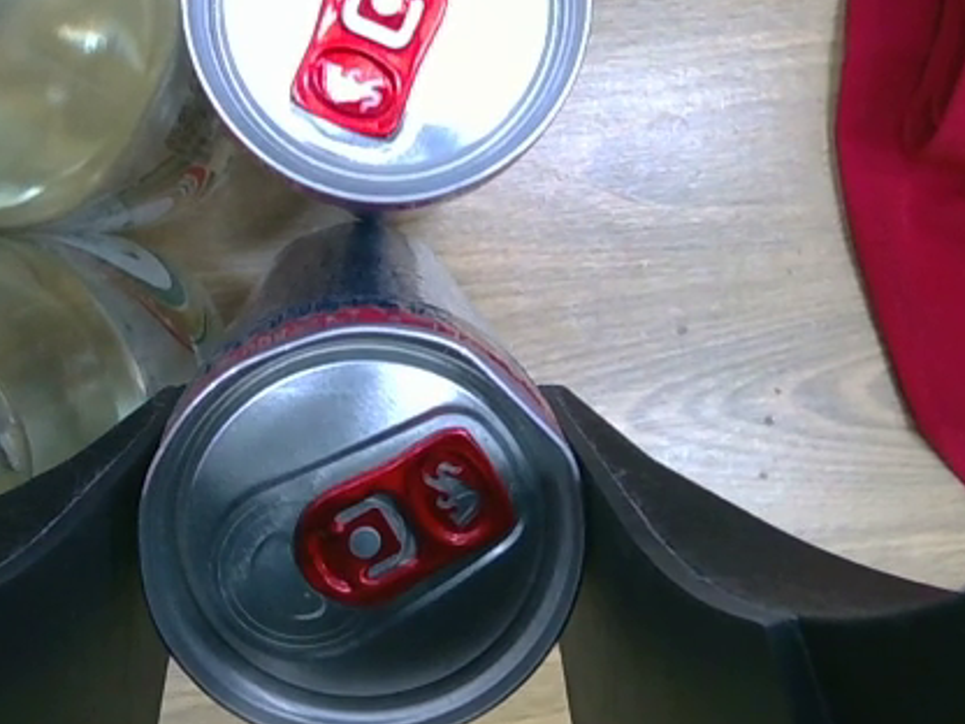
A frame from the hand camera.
Hey, is the red-tabbed can at (363, 530) within 7 cm of your fingertips right now?
A. Yes
B. No
=> A. Yes
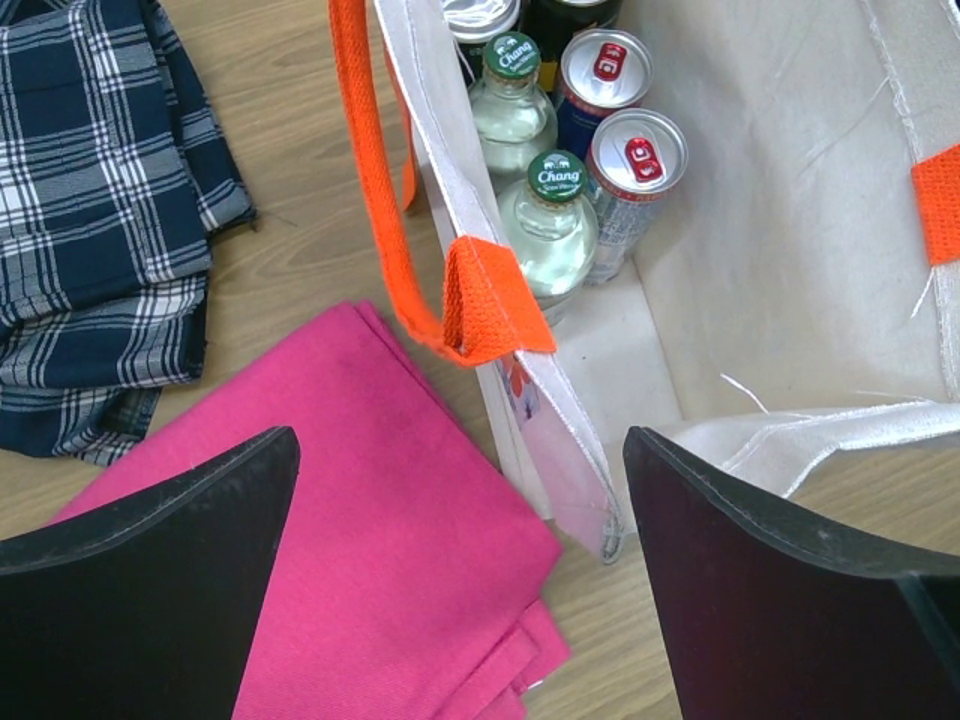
Hey, is the folded bright pink cloth at (390, 524) within 10 cm of your fingertips right now?
A. Yes
B. No
=> B. No
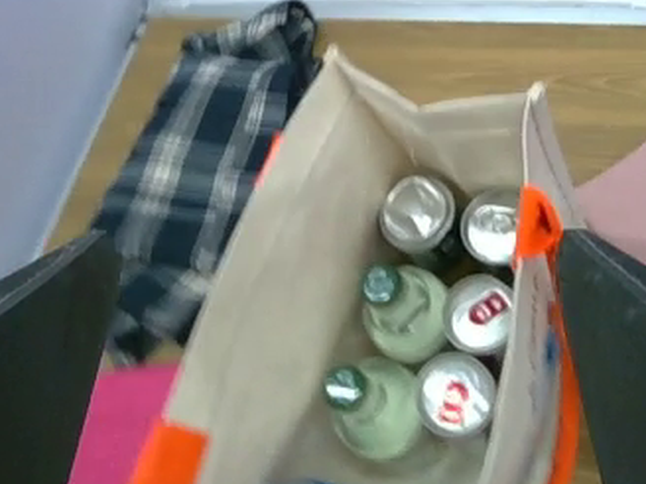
Hey, is the bag at (241, 321) within 74 cm of your fingertips right now?
A. No
B. Yes
=> B. Yes
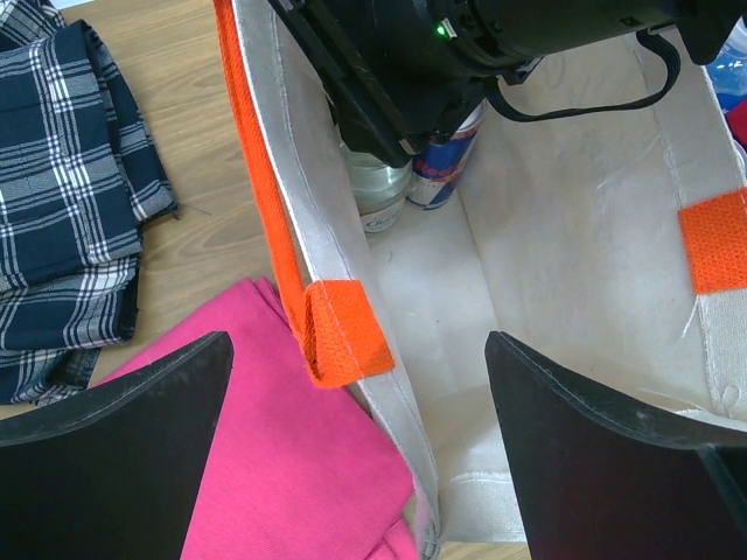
Hey, is the bag at (560, 233) within 35 cm of your fingertips right now?
A. No
B. Yes
=> B. Yes
